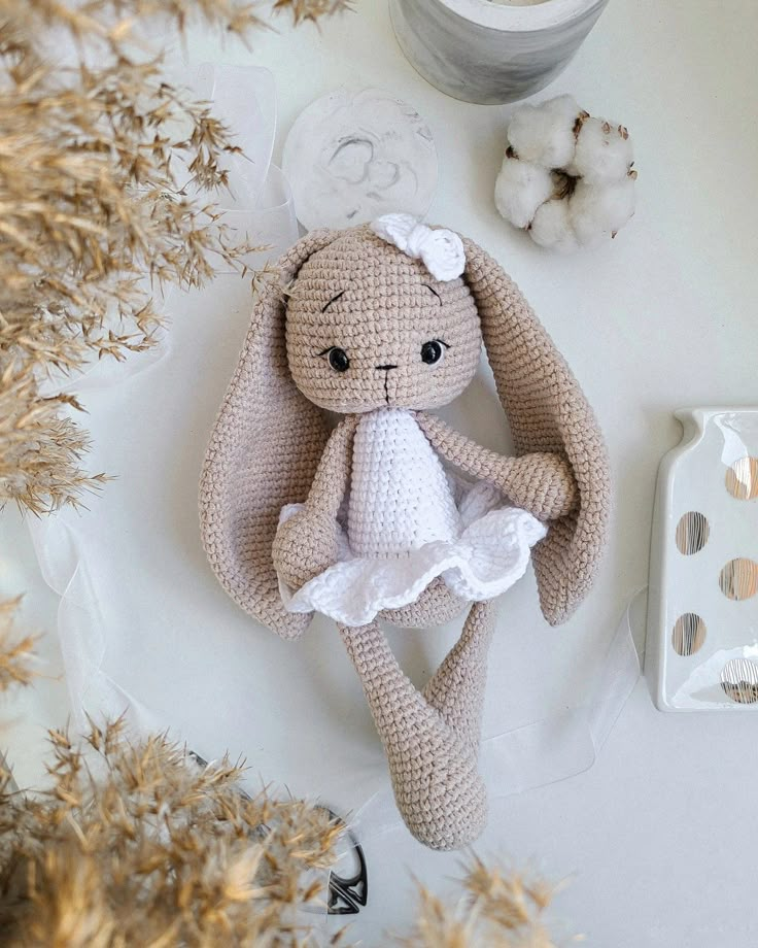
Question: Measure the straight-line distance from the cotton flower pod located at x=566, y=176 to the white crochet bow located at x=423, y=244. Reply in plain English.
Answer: Approximately 8.5 cm.

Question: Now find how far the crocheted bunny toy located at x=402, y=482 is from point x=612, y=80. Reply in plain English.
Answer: That's roughly 19.9 cm.

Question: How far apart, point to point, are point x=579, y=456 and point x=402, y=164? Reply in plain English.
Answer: 14.7 cm or so.

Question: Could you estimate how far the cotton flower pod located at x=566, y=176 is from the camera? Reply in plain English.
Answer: Close to 50.3 cm.

